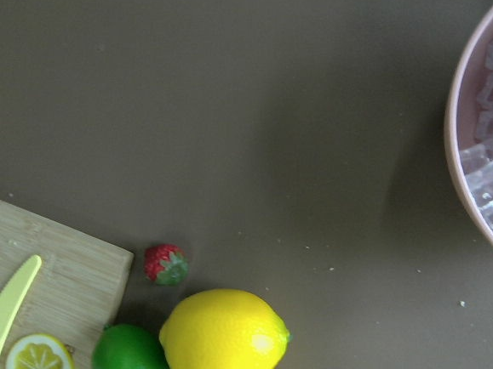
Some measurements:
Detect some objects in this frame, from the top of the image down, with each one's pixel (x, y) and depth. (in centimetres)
- clear ice cube: [473, 158]; 24.3 cm
- red strawberry: [167, 264]; 30.0 cm
- wooden cutting board: [78, 288]; 32.5 cm
- yellow knife: [13, 294]; 32.5 cm
- yellow lemon: [215, 328]; 25.9 cm
- green lime: [120, 346]; 28.2 cm

